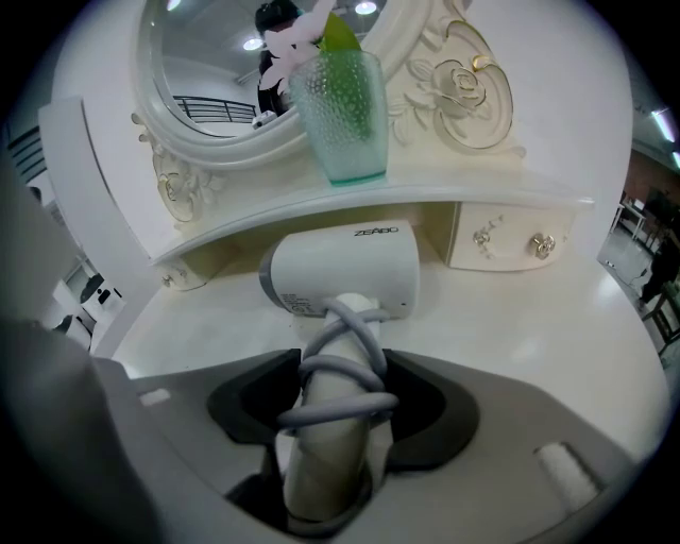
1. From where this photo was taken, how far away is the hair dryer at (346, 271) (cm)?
10.1
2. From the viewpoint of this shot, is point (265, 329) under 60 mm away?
Nope.
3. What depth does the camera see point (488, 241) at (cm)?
10.7
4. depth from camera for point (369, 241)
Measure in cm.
10.4
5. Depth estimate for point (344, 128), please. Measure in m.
0.094
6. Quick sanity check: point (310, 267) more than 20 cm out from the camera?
Nope.
